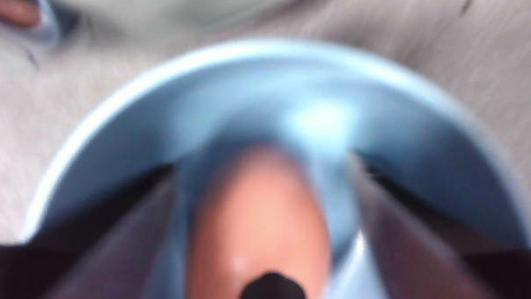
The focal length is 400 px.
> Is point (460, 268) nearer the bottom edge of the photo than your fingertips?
yes
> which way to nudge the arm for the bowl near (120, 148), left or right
left
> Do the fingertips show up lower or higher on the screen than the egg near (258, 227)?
higher
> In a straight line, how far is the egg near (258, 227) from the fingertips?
about 3.0 cm
